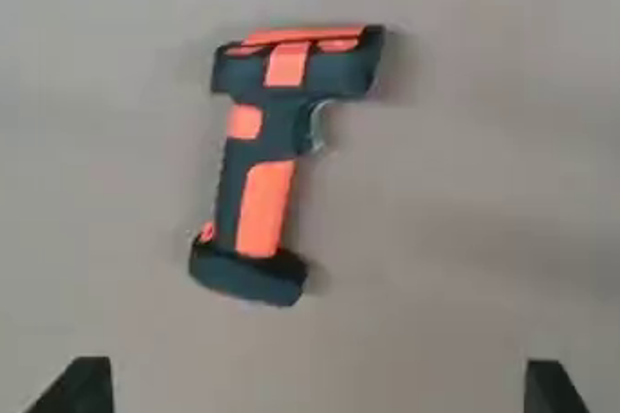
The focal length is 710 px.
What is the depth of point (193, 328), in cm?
51.2
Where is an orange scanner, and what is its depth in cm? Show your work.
Location: (278, 76)
Opposite edges: (238, 295), (304, 30)
Size in the image = √((304 − 238)² + (295 − 30)²) = 273 px
Physical size ≈ 17.5 cm
Depth = focal length × physical size ÷ size in the image = 710 × 17.5 ÷ 273 = 45.5 cm
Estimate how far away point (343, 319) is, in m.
0.500
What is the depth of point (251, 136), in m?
0.434
